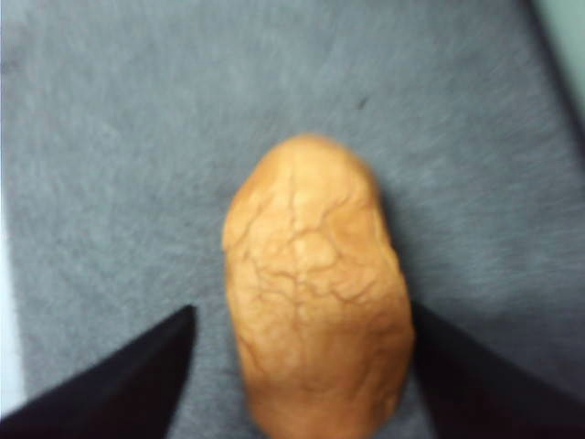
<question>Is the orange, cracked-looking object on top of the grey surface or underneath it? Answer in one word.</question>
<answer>On</answer>
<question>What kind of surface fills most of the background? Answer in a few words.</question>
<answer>A mottled grey surface</answer>
<question>What distance is the potato located at column 316, row 294 from the camera at, in millimeters? Just the number.</question>
<answer>106</answer>
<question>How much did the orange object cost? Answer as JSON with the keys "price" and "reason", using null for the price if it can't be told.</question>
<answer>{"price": null, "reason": "The photo doesn't show what the object cost."}</answer>
